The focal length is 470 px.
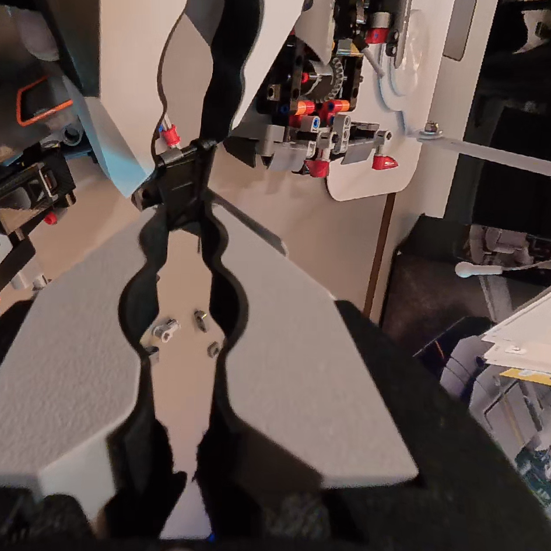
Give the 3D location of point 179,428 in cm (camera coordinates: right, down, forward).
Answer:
(-6.6, 10.0, 30.6)

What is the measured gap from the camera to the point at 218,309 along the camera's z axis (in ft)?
0.355

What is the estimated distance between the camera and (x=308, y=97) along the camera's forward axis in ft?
0.973

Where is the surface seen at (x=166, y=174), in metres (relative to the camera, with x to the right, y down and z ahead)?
(-0.039, -0.035, 0.158)

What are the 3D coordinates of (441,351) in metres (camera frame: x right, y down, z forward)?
(0.157, 0.075, 0.520)

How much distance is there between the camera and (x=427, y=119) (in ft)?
1.606

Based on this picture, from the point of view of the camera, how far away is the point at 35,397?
0.069m

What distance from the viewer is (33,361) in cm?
7.4

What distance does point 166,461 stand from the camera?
0.299 metres

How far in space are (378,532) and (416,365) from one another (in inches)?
1.27

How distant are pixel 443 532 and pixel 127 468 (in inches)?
1.74

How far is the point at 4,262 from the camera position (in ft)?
0.490

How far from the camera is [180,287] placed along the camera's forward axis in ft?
0.872

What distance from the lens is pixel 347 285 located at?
17.85 inches
